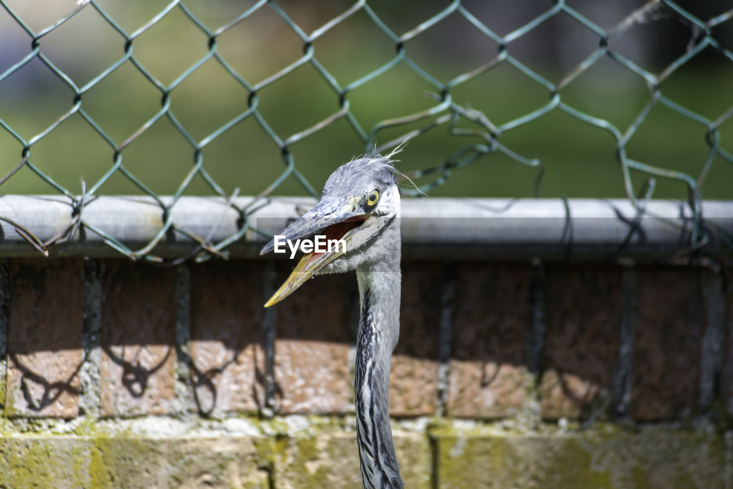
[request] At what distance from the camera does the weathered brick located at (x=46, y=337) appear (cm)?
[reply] Estimated at 73.7 cm.
